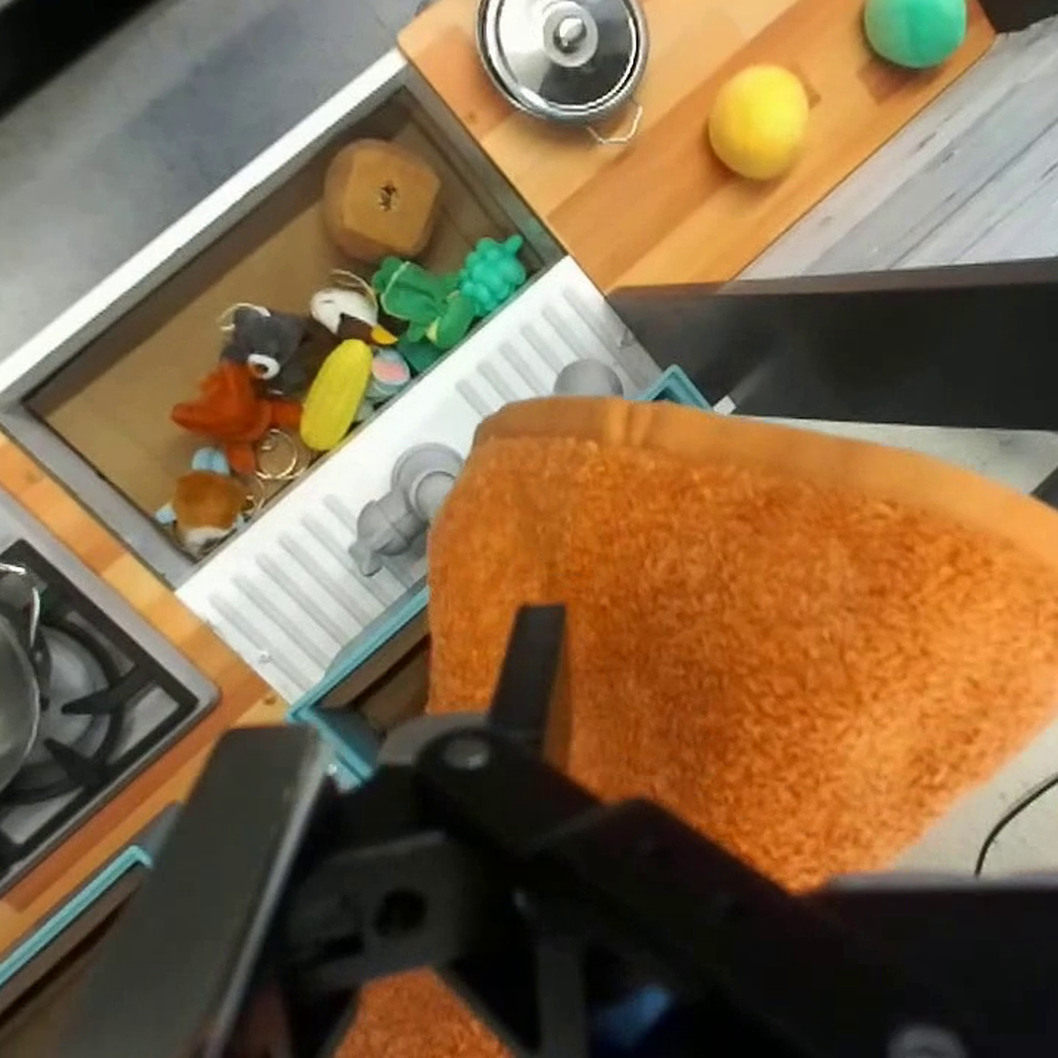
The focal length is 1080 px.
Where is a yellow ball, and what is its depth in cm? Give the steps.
Position in the image: (761, 108)
Edge pixels: (744, 175), (771, 67)
Span in the image = √((771 - 744)² + (175 - 67)²) = 111 px
Actual span ≈ 6.5 cm
Depth = focal length × actual span / span in the image = 1080 × 6.5 / 111 = 63.2 cm
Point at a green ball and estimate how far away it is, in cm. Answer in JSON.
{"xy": [900, 41], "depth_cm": 68.8}
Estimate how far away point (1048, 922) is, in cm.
8.6
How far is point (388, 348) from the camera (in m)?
0.710
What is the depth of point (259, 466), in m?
0.713
